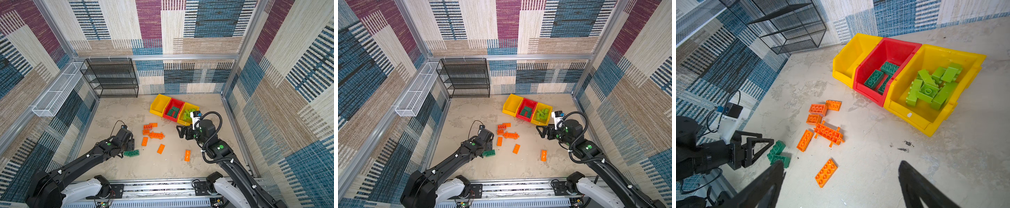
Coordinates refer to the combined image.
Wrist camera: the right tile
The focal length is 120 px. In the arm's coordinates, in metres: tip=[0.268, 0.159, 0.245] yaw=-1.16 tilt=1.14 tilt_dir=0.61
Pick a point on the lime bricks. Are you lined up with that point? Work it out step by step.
Lime bricks: pixel (929, 88)
Where the gripper would land if lowered straight down: (882, 184)
Error right in the picture ≈ 0.156 m
Error up in the picture ≈ 0.175 m
Picture right, in the arm's axes = (cos(yaw), sin(yaw)) = (cos(-1.16), sin(-1.16)) = (0.399, -0.917)
Picture up, in the arm's axes = (-sin(yaw), cos(yaw)) = (0.917, 0.399)
Move = error right × picture right + error up × picture up = 0.156 × (0.399, -0.917) + 0.175 × (0.917, 0.399) = (0.223, -0.073) m
New position = tip + move = (0.268, 0.159) + (0.223, -0.073) = (0.491, 0.086) m
Distance to move = √(0.223² + (-0.073)²) = 0.235 m
Lined up (within 0.02 m)? 0.235 ≥ 0.02, so no
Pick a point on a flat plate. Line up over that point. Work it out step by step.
Flat plate: pixel (826, 172)
Where the gripper would land if lowered straight down: (882, 184)
Error right in the picture ≈ -0.140 m
Error up in the picture ≈ 0.029 m
Picture right, in the arm's axes = (cos(yaw), sin(yaw)) = (cos(-1.16), sin(-1.16)) = (0.399, -0.917)
Picture up, in the arm's axes = (-sin(yaw), cos(yaw)) = (0.917, 0.399)
Move = error right × picture right + error up × picture up = -0.140 × (0.399, -0.917) + 0.029 × (0.917, 0.399) = (-0.029, 0.140) m
New position = tip + move = (0.268, 0.159) + (-0.029, 0.140) = (0.239, 0.299) m
Distance to move = √((-0.029)² + 0.140²) = 0.143 m
Lined up already (within 0.02 m)? 0.143 ≥ 0.02, so no
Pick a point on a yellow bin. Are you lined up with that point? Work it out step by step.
Yellow bin: pixel (947, 54)
Where the gripper would land if lowered straight down: (882, 184)
Error right in the picture ≈ 0.208 m
Error up in the picture ≈ 0.228 m
Picture right, in the arm's axes = (cos(yaw), sin(yaw)) = (cos(-1.16), sin(-1.16)) = (0.399, -0.917)
Picture up, in the arm's axes = (-sin(yaw), cos(yaw)) = (0.917, 0.399)
Move = error right × picture right + error up × picture up = 0.208 × (0.399, -0.917) + 0.228 × (0.917, 0.399) = (0.292, -0.100) m
New position = tip + move = (0.268, 0.159) + (0.292, -0.100) = (0.560, 0.059) m
Distance to move = √(0.292² + (-0.100)²) = 0.309 m
Lined up (within 0.02 m)? 0.309 ≥ 0.02, so no
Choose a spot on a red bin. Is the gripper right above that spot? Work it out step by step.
Red bin: pixel (892, 47)
Where the gripper would land if lowered straight down: (882, 184)
Error right in the picture ≈ 0.115 m
Error up in the picture ≈ 0.334 m
Picture right, in the arm's axes = (cos(yaw), sin(yaw)) = (cos(-1.16), sin(-1.16)) = (0.399, -0.917)
Picture up, in the arm's axes = (-sin(yaw), cos(yaw)) = (0.917, 0.399)
Move = error right × picture right + error up × picture up = 0.115 × (0.399, -0.917) + 0.334 × (0.917, 0.399) = (0.352, 0.028) m
New position = tip + move = (0.268, 0.159) + (0.352, 0.028) = (0.620, 0.187) m
Distance to move = √(0.352² + 0.028²) = 0.353 m
Lined up (within 0.02 m)? 0.353 ≥ 0.02, so no
